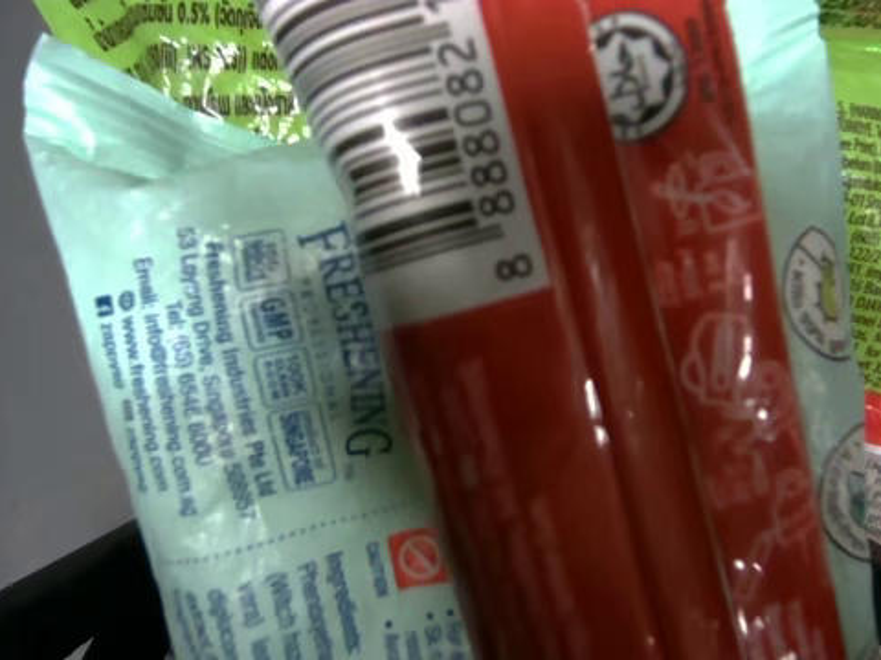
Which side of the white barcode label at x=391, y=65 is the inner side, facing the green packet at x=195, y=209, in the image, right or left?
Answer:
left
If the green packet at x=195, y=209 were moved halfway toward the white barcode label at x=391, y=65, would it then be left of the white barcode label at x=391, y=65 in the camera's view?
Answer:
yes
